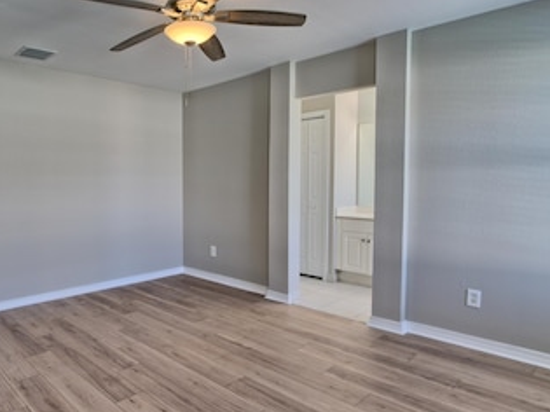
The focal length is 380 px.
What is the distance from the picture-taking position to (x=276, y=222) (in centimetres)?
420

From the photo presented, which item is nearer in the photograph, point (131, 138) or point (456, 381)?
point (456, 381)

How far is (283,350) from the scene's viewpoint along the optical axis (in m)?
2.98

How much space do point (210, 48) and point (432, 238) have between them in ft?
7.51

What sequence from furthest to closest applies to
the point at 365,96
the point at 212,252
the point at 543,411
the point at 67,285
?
the point at 365,96
the point at 212,252
the point at 67,285
the point at 543,411

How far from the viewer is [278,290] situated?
13.8 ft

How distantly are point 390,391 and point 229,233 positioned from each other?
2585 mm

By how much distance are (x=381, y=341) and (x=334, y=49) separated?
101 inches

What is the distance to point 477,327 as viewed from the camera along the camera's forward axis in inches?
131

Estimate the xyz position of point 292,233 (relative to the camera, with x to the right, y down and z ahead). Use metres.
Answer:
(0.10, 0.28, 4.14)

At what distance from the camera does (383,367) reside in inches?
113

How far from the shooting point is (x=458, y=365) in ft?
9.90

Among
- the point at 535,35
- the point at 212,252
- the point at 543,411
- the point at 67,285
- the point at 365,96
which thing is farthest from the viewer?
the point at 365,96

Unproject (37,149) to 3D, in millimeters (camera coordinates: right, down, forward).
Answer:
(-2443, -588, 3383)

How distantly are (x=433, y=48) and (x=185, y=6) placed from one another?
2.15m

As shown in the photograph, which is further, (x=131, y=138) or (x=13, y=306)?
(x=131, y=138)

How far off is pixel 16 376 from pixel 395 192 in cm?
317

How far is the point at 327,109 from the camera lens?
511cm

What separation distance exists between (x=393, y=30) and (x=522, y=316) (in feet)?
7.53

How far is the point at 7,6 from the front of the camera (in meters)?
2.13

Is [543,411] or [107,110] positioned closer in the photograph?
[543,411]

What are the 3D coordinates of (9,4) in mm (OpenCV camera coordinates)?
(-1747, -1340, 2116)

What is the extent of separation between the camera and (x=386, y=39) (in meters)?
3.43
